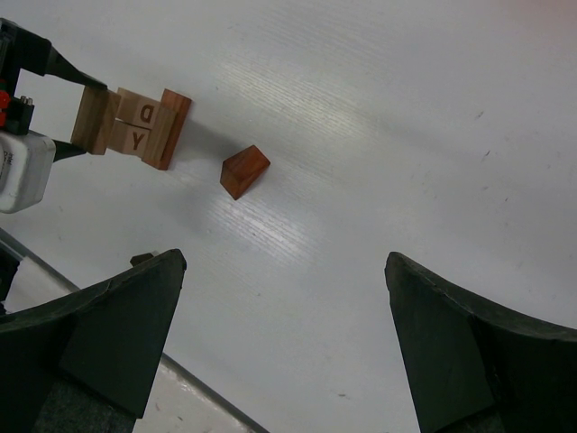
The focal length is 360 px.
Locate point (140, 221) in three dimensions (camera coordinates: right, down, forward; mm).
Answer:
(-195, 9, 441)

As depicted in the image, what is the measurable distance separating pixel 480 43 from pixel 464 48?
0.013 m

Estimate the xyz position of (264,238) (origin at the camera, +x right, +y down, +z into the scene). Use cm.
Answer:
(-3.4, 2.6, 38.9)

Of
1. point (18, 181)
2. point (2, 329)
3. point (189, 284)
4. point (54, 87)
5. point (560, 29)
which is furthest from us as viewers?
point (54, 87)

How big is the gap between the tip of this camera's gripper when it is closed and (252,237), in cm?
24.8

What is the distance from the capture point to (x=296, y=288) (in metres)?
0.381

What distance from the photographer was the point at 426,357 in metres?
0.102

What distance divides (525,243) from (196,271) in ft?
1.117

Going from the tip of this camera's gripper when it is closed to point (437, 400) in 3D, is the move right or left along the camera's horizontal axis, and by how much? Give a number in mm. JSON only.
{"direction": "right", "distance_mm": 43}

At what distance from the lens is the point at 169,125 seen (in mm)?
395

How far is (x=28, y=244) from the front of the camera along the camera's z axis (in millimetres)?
507

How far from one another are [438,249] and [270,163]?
0.623 ft

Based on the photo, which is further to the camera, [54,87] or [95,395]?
[54,87]

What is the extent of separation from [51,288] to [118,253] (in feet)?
0.423

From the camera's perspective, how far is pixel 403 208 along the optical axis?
0.341m

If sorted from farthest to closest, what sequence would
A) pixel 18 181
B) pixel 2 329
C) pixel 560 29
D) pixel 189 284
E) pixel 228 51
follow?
pixel 189 284
pixel 228 51
pixel 560 29
pixel 18 181
pixel 2 329

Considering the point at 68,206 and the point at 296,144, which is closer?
the point at 296,144

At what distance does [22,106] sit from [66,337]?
0.153 meters

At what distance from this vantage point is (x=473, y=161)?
31.9cm

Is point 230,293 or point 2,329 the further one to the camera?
point 230,293

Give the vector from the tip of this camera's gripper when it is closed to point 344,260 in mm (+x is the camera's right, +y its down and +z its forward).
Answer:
(55, 28, 213)

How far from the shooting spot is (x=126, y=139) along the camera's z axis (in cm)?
35.0

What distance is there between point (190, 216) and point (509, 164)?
0.334 metres

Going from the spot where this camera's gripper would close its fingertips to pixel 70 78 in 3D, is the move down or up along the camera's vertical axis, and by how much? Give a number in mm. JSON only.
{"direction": "up", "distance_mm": 122}

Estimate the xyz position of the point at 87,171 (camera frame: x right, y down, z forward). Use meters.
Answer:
(-0.274, -0.056, 0.463)

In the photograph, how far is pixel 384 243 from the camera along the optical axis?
348 mm

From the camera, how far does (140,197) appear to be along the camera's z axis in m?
0.439
